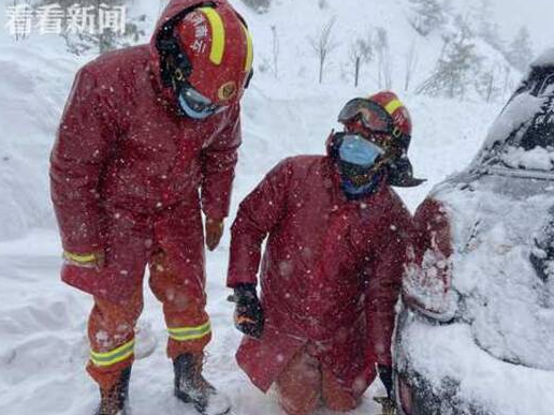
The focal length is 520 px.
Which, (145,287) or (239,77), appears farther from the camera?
(145,287)

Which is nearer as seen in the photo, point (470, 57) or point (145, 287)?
point (145, 287)

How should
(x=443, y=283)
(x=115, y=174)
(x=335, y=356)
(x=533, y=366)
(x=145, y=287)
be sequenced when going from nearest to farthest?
(x=533, y=366) < (x=443, y=283) < (x=115, y=174) < (x=335, y=356) < (x=145, y=287)

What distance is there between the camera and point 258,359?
2478mm

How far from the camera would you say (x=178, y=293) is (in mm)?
2343

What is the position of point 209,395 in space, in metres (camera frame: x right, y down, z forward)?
(-0.31, 0.87, 2.39)

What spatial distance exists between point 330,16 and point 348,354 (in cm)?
3312

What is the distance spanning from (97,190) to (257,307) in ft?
2.86

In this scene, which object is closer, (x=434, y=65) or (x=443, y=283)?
(x=443, y=283)

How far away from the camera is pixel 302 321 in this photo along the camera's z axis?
246 cm

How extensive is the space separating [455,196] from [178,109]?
1083mm

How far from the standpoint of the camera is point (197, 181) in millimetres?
2361

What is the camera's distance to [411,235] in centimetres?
194

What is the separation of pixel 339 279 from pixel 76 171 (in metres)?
1.23

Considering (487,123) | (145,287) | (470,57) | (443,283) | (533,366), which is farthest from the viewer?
(470,57)

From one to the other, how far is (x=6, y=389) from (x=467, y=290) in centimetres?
202

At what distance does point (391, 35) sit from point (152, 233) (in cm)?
3628

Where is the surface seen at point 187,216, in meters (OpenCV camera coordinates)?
(-0.40, 0.04, 2.33)

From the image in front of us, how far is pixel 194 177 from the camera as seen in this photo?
232 cm

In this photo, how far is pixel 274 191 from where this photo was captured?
2.42m

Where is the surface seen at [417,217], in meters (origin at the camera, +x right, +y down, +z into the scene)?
(0.51, 0.04, 1.93)

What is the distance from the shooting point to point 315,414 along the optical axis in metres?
2.46

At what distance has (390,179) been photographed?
7.94 ft
